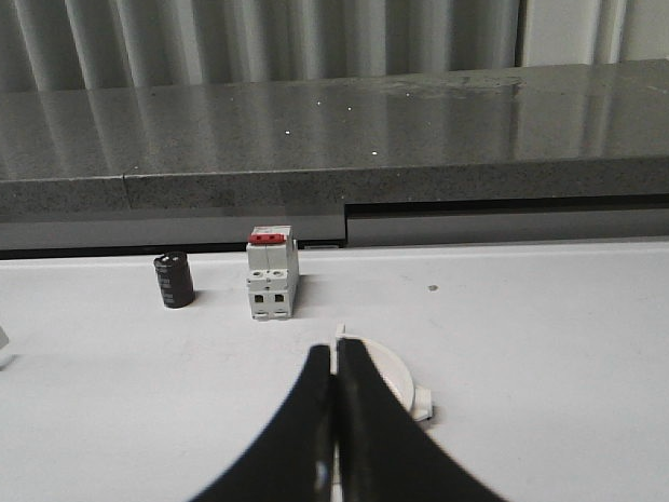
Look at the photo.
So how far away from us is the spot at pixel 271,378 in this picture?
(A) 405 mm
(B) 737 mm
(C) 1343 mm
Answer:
A
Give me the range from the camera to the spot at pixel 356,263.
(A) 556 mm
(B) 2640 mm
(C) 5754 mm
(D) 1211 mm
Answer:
A
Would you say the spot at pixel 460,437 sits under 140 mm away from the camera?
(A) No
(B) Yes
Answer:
A
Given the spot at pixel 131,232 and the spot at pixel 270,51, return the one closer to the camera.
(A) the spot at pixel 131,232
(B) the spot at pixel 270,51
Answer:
A
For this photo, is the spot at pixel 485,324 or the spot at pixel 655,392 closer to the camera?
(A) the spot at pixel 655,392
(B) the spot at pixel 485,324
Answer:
A
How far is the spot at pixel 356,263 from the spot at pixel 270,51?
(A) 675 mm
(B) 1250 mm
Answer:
A
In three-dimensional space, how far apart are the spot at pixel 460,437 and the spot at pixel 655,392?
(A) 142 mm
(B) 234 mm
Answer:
A
